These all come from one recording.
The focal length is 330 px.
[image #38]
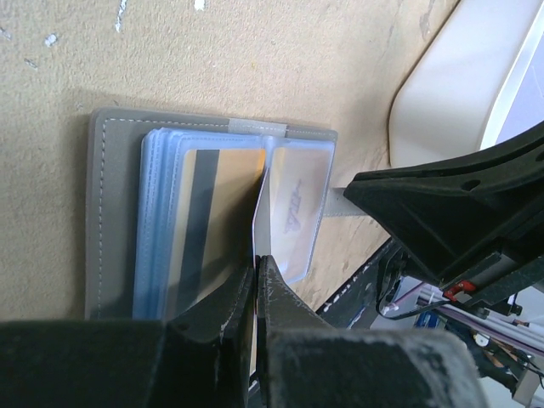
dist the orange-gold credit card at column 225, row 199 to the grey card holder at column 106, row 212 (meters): 0.046
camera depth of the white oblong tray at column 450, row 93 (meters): 0.270
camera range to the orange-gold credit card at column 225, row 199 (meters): 0.136
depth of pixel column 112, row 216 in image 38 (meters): 0.106
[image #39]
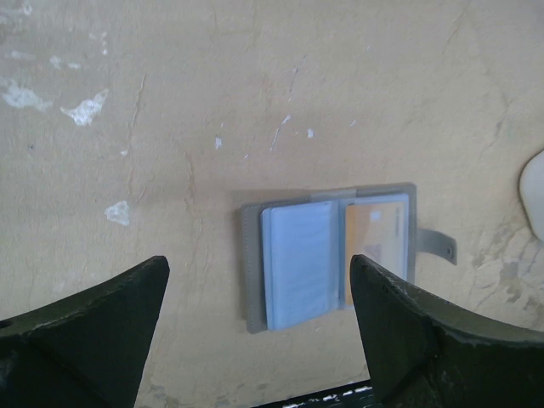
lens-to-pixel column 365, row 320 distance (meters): 0.123
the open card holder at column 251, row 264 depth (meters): 0.260
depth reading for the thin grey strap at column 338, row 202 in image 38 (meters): 0.236
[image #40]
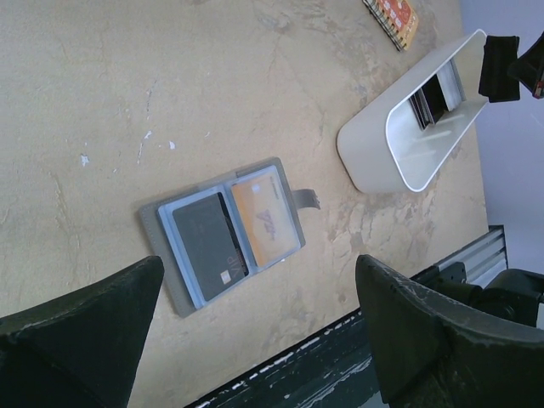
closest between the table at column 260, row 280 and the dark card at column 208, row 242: dark card
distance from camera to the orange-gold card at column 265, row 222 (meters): 0.336
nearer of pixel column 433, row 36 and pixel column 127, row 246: pixel column 127, row 246
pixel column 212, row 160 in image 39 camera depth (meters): 0.240
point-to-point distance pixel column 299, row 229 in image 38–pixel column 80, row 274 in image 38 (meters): 0.125
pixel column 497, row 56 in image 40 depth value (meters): 0.452
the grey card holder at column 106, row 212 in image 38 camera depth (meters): 0.105
